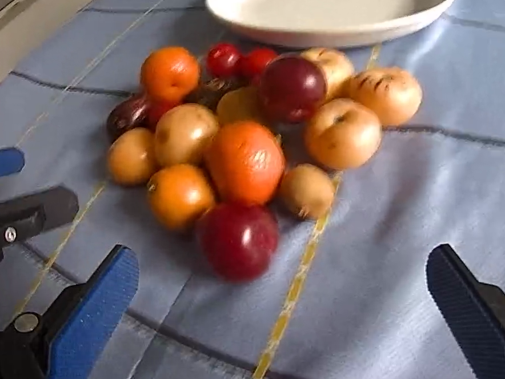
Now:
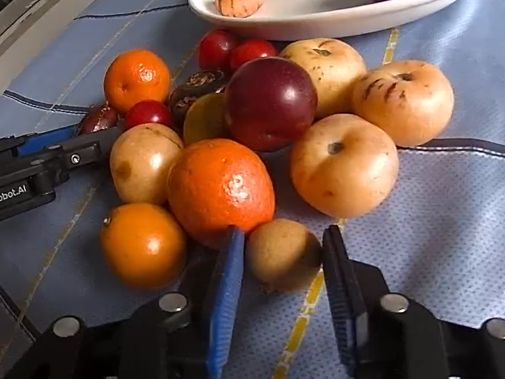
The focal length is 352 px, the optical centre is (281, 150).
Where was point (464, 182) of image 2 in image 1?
[426, 152]
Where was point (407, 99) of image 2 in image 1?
[389, 90]
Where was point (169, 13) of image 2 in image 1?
[176, 15]
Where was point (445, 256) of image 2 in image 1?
[413, 200]
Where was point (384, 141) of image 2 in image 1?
[372, 117]
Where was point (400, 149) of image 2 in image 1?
[381, 126]
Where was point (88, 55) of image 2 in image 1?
[99, 44]
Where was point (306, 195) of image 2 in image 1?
[314, 150]
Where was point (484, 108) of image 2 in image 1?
[443, 104]
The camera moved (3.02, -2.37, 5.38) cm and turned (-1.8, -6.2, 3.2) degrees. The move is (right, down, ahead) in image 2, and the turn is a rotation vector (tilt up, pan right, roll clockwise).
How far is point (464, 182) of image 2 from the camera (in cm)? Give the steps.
Match in image 1: (426, 152)
Lens distortion: too large to triangulate
Estimated depth ≈ 13.8 cm
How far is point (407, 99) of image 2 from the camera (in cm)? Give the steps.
Match in image 1: (389, 90)
Lens distortion: too large to triangulate
Estimated depth ≈ 13.7 cm
